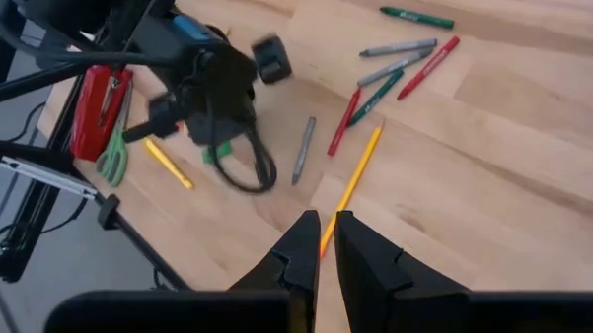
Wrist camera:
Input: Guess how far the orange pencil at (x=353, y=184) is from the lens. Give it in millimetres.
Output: 366 mm.
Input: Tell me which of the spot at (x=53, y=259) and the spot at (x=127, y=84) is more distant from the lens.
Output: The spot at (x=53, y=259).
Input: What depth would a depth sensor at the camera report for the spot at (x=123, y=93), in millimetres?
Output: 585 mm.
